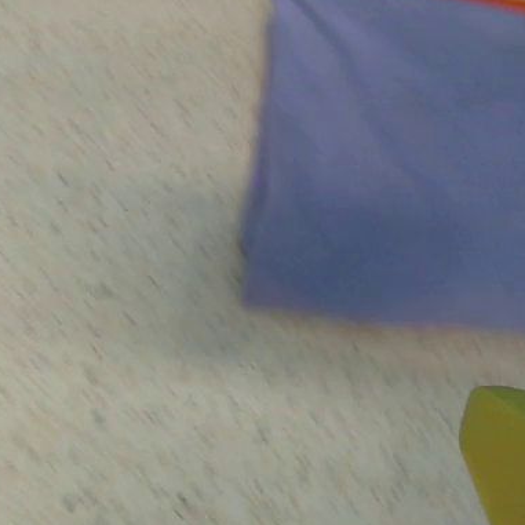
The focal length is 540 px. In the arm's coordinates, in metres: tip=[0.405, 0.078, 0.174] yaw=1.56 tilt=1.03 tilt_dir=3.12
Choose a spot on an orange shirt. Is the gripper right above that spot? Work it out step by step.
Orange shirt: at (514, 0)
Going straight down, the gripper lands at: (186, 500)
Error right in the image ≈ 0.215 m
Error up in the image ≈ 0.286 m
Image right, in the arm's axes = (cos(yaw), sin(yaw)) = (cos(1.56), sin(1.56)) = (0.011, 1.000)
Image up, in the arm's axes = (-sin(yaw), cos(yaw)) = (-1.000, 0.011)
Move = error right * image right + error up * image up = 0.215 * (0.011, 1.000) + 0.286 * (-1.000, 0.011) = (-0.284, 0.218) m
Target = tip + move = (0.405, 0.078) + (-0.284, 0.218) = (0.121, 0.296) m
Distance to move = sqrt((-0.284)^2 + 0.218^2) = 0.358 m
Lined up (within 0.02 m)? 0.358 >= 0.02, so no
